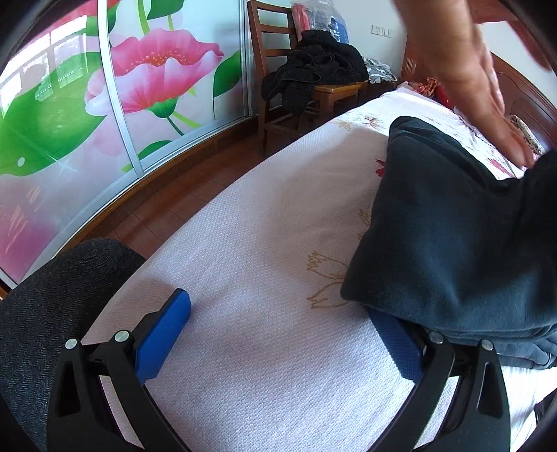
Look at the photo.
distance from camera to the spot at pixel (189, 380)? (in cm) The image puts the spot at pixel (189, 380) at a depth of 8.2 centimetres.
Report the depth value at the spot at pixel (240, 203). (in cm) The scene depth at the spot at pixel (240, 203) is 16.3 centimetres.
If you measured from the camera, would the spot at pixel (114, 192) or the spot at pixel (285, 347) be closer? For the spot at pixel (114, 192) versus the spot at pixel (285, 347), closer to the camera is the spot at pixel (285, 347).
Camera-to-spot at pixel (328, 416) range? (in cm) The range from the camera to the spot at pixel (328, 416) is 7.2 centimetres.
Depth of the spot at pixel (297, 373) from the viewer? (in cm) In camera coordinates, the spot at pixel (297, 373) has a depth of 8.8 centimetres.
Quick one: depth of the spot at pixel (386, 179)? (in cm) The spot at pixel (386, 179) is at a depth of 12.6 centimetres.
